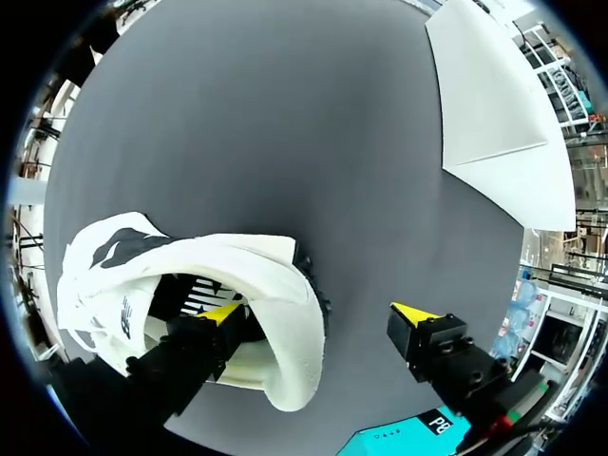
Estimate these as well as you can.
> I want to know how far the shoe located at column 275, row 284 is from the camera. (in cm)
Somewhere near 8.1 cm.
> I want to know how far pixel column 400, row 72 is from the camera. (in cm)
Somewhere near 17.8 cm.
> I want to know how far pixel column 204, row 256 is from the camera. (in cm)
Somewhere near 8.0 cm.
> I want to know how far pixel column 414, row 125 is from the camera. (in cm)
Somewhere near 18.3 cm.
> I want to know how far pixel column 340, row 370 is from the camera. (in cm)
Somewhere near 18.3 cm.
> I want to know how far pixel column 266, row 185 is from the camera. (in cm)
Somewhere near 16.0 cm.
